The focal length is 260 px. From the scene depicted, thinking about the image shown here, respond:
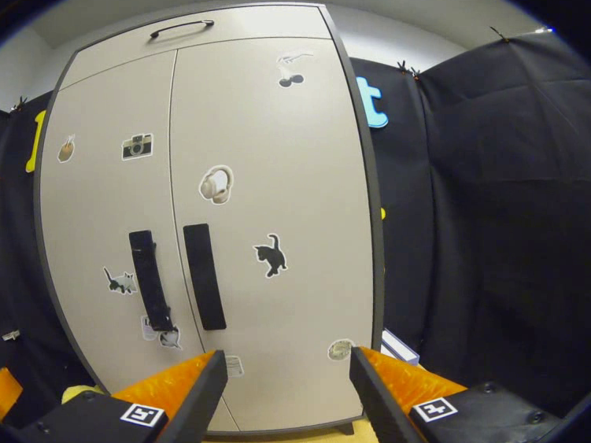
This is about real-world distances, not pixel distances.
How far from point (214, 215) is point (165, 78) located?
254mm

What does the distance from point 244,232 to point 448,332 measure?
1.122 meters

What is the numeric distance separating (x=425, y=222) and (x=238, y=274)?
924 mm

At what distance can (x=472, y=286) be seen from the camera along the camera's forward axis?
81.3cm

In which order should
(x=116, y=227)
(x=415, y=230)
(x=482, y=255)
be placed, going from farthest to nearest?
(x=415, y=230) > (x=482, y=255) > (x=116, y=227)

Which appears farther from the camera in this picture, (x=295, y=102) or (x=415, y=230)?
(x=415, y=230)

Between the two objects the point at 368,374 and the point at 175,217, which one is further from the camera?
the point at 175,217

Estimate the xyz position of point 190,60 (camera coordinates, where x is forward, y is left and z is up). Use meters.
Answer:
(0.285, 0.154, 0.282)

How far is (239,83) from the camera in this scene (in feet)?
0.974

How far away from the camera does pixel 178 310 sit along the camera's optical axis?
0.303 metres

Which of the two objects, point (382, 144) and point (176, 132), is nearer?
point (176, 132)

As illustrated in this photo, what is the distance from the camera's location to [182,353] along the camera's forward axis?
0.307m

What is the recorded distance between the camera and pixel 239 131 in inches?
11.81

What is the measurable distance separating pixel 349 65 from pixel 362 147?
0.161m

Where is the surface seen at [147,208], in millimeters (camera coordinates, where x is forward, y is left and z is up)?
(287, 191, 22)

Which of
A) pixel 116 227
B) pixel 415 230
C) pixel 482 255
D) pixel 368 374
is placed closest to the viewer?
pixel 368 374

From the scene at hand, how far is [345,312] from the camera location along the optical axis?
0.329 m

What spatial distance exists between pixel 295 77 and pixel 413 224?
34.05 inches

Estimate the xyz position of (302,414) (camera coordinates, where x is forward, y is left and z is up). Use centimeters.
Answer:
(34.5, -1.9, -41.1)

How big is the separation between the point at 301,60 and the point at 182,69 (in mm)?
176

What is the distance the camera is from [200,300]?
0.890 ft

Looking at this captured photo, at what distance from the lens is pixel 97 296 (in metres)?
0.277

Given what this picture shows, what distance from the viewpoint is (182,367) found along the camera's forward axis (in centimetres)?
10.0
